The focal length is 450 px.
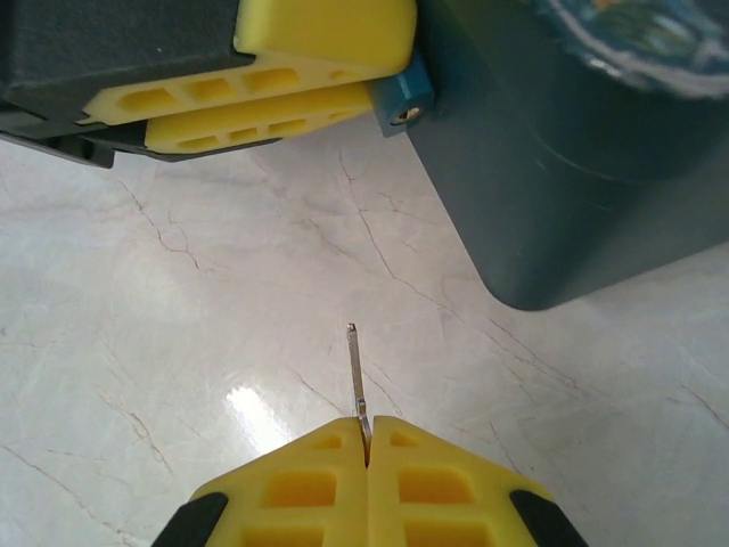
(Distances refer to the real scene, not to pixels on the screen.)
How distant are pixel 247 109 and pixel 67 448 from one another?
177 mm

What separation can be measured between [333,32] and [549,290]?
79 millimetres

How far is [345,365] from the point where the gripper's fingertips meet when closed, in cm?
6.4

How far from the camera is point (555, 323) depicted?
13.6 cm

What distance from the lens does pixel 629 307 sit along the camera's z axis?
0.130 meters

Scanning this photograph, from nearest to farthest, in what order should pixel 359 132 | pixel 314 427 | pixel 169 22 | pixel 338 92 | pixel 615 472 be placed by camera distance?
pixel 169 22 → pixel 338 92 → pixel 615 472 → pixel 314 427 → pixel 359 132

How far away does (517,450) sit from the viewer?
5.14 inches

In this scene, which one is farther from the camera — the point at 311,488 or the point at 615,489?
the point at 615,489

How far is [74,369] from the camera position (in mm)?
203

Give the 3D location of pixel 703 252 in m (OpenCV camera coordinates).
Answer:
(0.099, -0.007, 0.127)

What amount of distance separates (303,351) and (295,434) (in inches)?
1.14

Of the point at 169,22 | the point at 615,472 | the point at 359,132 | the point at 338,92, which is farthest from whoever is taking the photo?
the point at 359,132

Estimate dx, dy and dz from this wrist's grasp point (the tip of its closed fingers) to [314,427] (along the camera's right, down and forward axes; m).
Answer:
(-0.017, 0.018, 0.062)

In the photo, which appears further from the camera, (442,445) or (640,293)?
(640,293)

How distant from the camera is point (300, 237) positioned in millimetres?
178

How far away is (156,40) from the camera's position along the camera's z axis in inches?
2.81

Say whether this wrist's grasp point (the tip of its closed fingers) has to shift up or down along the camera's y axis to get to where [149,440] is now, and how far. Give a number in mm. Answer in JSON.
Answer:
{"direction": "down", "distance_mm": 31}

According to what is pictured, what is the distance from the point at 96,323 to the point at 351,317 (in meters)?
0.127

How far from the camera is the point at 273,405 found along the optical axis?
16.3 cm

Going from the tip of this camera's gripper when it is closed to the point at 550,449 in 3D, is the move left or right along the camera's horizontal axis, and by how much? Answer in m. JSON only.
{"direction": "right", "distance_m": 0.054}

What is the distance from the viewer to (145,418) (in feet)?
0.594

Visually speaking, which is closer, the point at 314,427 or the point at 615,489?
the point at 615,489

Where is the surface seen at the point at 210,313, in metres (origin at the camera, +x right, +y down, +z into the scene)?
(-0.061, 0.016, 0.184)

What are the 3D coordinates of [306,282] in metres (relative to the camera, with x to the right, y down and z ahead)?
(-0.020, 0.003, 0.172)

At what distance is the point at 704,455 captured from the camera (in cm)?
11.5

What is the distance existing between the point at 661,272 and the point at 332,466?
114mm
